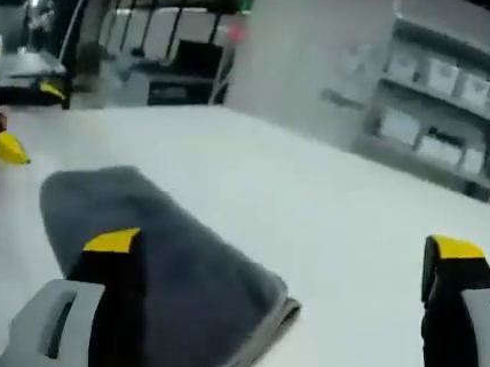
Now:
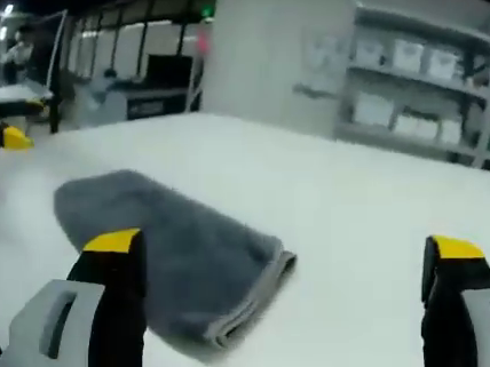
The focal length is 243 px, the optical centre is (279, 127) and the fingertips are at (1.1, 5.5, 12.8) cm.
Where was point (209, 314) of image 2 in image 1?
out of view
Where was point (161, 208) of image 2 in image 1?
[160, 222]
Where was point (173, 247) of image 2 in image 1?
[168, 274]
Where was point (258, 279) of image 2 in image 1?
[253, 331]
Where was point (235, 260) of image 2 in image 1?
[232, 299]
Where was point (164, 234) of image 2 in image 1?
[160, 256]
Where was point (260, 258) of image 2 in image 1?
[260, 302]
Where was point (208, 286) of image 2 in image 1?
[196, 332]
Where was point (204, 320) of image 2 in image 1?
out of view
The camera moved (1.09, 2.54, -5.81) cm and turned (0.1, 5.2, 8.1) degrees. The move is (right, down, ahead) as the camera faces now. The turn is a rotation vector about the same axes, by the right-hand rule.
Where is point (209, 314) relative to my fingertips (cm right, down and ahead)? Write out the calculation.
Match in image 1: out of view, so can't triangulate
Depth by eye ~ 15.7 cm
Right of the camera ~ -6.0 cm
Down from the camera ~ 16.1 cm
Offset = (right, down, depth) - fingertips = (-6.0, 16.1, 15.7) - (1.1, 5.5, 12.8) = (-7.1, 10.6, 2.9) cm
Is that point where the fingertips would close? no
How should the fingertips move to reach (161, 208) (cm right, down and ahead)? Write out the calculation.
Match in image 1: (160, 222)
Lens distortion: too large to triangulate
Depth by eye ~ 29.8 cm
Right of the camera ~ -16.4 cm
Down from the camera ~ 11.3 cm
Offset = (right, down, depth) - fingertips = (-16.4, 11.3, 29.8) - (1.1, 5.5, 12.8) = (-17.5, 5.8, 17.0) cm
Is that point where the fingertips would close? no
